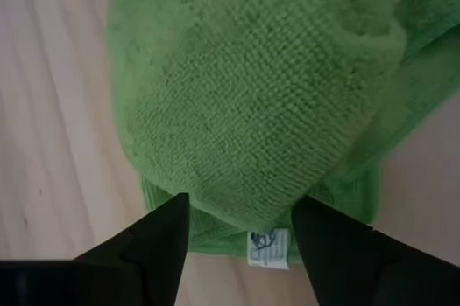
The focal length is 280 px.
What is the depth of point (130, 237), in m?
0.069
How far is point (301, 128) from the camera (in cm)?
9.0
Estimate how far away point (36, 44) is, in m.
0.203
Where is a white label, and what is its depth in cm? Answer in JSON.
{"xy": [269, 247], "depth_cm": 12.1}
